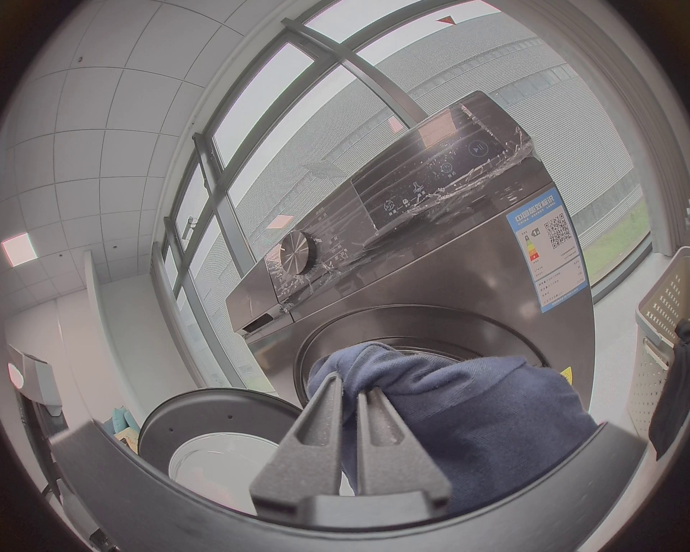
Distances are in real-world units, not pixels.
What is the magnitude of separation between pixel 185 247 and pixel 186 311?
3.390ft

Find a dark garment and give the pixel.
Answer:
(672, 403)

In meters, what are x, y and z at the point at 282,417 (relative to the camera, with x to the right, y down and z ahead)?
(-0.122, 0.273, 0.293)

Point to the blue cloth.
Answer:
[474, 417]

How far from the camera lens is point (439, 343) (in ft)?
0.668

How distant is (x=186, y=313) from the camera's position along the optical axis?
2337 millimetres

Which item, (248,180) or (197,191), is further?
(197,191)

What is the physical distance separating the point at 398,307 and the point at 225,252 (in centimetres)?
185.5

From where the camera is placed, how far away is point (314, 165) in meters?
1.046

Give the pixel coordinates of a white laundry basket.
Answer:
[665, 316]

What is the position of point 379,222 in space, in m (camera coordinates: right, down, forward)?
(0.034, -0.054, 0.188)

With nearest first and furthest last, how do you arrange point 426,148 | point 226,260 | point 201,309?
1. point 426,148
2. point 226,260
3. point 201,309

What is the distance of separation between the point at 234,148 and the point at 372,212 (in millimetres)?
1874

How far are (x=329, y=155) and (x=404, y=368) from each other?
1188mm

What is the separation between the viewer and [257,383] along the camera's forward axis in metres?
1.762

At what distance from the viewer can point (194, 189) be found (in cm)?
172.0

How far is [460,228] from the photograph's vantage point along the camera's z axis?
6.24 inches

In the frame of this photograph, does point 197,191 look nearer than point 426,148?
No

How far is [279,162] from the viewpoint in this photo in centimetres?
117.1

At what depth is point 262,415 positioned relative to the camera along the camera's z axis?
280 millimetres
